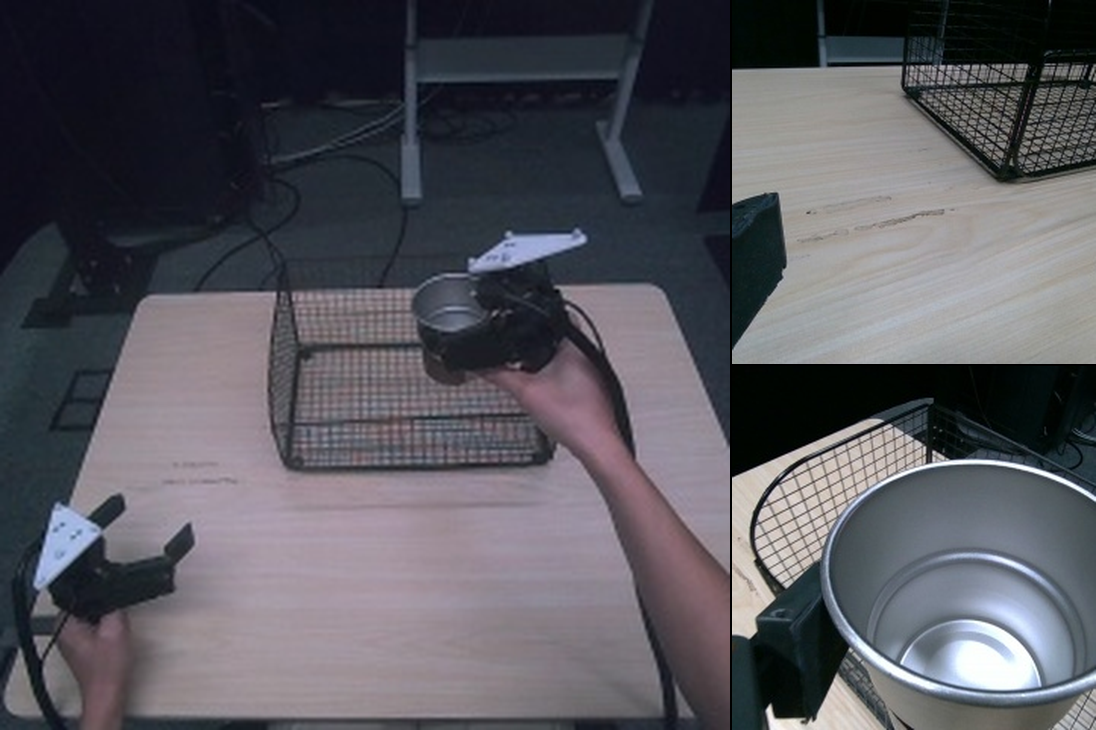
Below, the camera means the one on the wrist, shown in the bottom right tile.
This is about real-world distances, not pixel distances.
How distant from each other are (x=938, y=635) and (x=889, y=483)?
0.214ft

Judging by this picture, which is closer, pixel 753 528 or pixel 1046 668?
pixel 1046 668

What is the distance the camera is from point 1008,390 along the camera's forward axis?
151.9cm

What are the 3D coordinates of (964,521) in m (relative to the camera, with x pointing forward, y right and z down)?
(0.108, 0.017, -0.009)

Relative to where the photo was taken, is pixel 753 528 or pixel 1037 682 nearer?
pixel 1037 682

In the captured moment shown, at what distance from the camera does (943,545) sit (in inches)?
4.49

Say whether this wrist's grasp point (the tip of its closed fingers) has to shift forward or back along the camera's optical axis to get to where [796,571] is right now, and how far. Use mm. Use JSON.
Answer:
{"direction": "forward", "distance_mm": 286}

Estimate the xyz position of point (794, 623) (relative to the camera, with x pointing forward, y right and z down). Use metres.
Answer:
(0.065, -0.023, 0.014)

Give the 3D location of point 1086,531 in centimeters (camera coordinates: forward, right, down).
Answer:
(8.8, 4.8, -0.4)

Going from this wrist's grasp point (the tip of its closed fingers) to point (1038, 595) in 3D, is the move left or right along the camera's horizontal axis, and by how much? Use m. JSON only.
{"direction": "right", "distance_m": 0.024}

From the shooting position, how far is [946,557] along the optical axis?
0.117 m

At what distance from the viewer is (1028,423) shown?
1534 mm

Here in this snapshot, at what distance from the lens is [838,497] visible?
47.7cm

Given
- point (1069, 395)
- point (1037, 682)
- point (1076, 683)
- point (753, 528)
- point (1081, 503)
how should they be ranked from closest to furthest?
1. point (1076, 683)
2. point (1081, 503)
3. point (1037, 682)
4. point (753, 528)
5. point (1069, 395)

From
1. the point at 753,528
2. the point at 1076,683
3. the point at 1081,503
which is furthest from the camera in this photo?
the point at 753,528

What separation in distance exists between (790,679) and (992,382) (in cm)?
175.0

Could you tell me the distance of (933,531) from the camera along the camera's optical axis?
10.8 cm

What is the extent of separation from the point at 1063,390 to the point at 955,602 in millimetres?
1620

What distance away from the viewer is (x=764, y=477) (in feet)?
1.671

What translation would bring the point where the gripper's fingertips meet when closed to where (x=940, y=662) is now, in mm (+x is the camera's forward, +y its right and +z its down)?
(6, -9, 34)

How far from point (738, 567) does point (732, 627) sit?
0.262 ft

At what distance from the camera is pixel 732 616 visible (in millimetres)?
360

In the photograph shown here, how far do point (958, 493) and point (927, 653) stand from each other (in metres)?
0.060

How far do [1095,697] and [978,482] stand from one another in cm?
29.5

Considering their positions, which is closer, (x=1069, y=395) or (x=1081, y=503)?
(x=1081, y=503)

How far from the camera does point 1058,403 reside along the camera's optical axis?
4.815ft

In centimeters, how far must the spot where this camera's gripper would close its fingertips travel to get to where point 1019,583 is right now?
2.0
